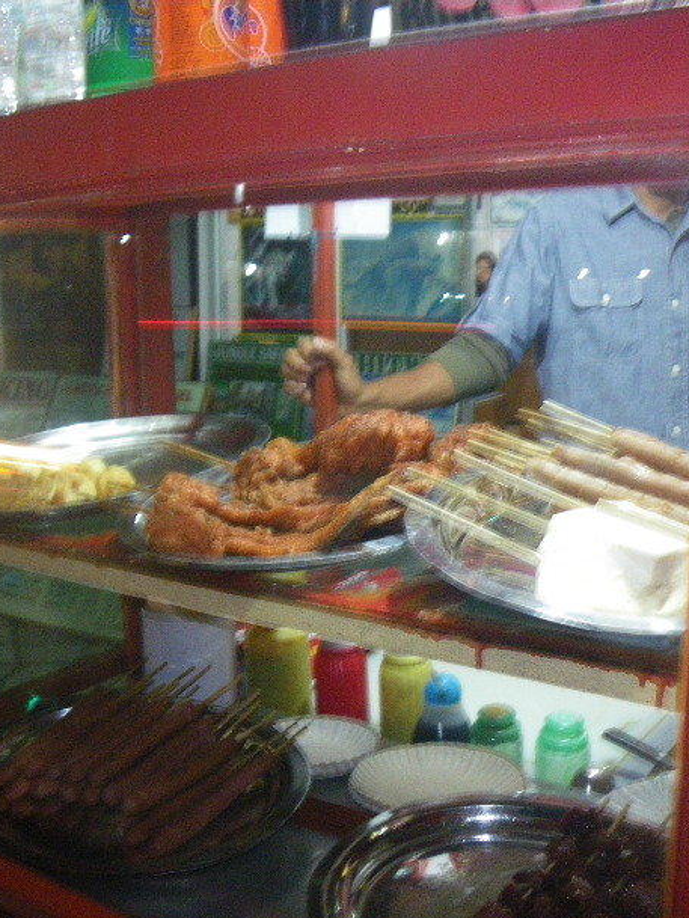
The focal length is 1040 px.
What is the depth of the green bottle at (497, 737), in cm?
110.5
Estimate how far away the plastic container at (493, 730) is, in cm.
110.5
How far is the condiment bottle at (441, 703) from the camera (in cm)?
114.6
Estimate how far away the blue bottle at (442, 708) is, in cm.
114.6
